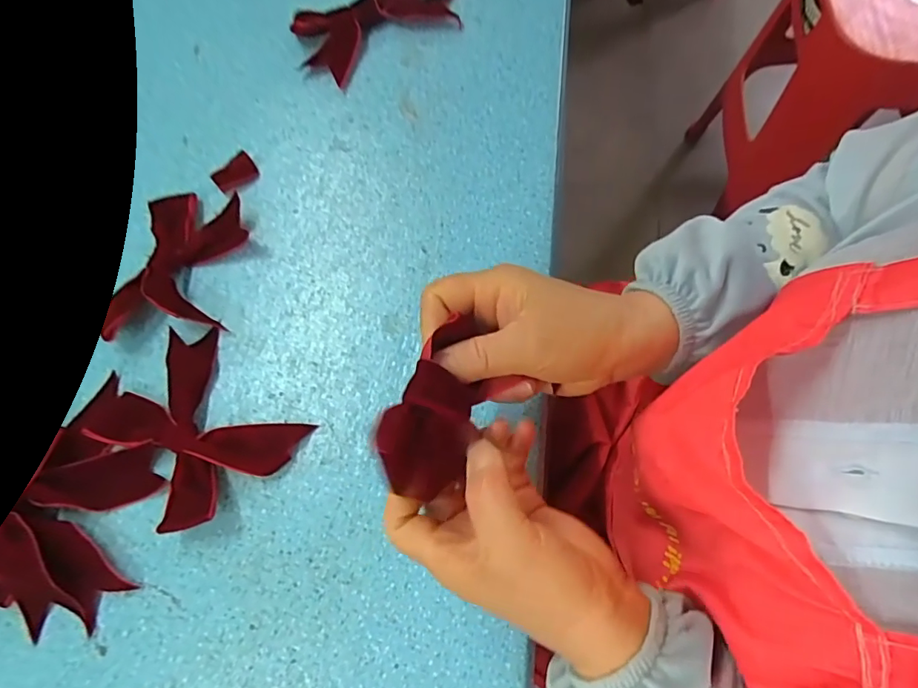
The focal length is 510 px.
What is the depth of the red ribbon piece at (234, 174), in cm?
40.5
